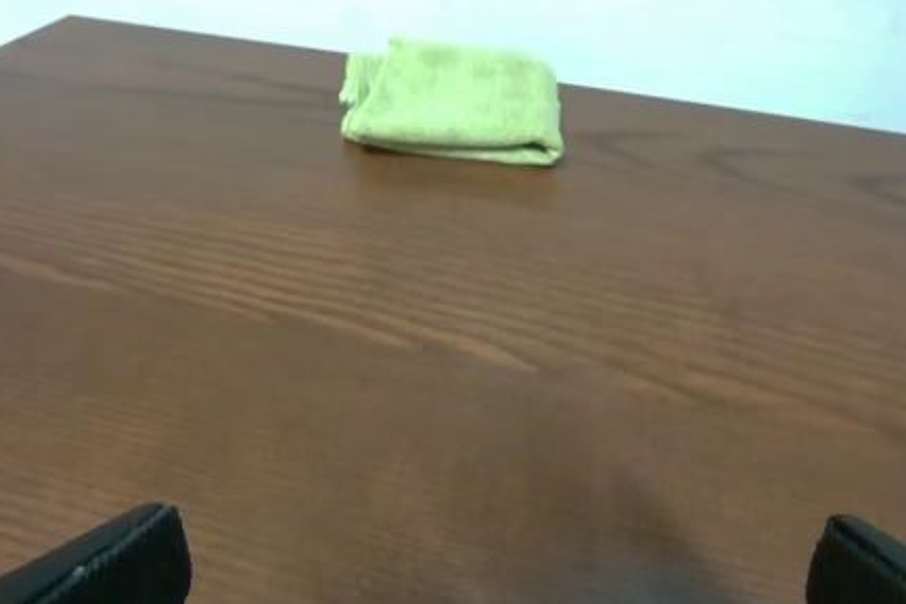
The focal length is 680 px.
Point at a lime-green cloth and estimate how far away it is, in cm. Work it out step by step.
Location: (444, 101)
Edges: (342, 90), (558, 111)
Size in the image = √((558 − 342)² + (111 − 90)²) = 217 px
True size ≈ 15.8 cm
Depth = focal length × true size ÷ size in the image = 680 × 15.8 ÷ 217 = 49.5 cm
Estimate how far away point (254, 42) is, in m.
0.620
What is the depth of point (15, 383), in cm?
30.0
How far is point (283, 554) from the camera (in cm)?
24.7
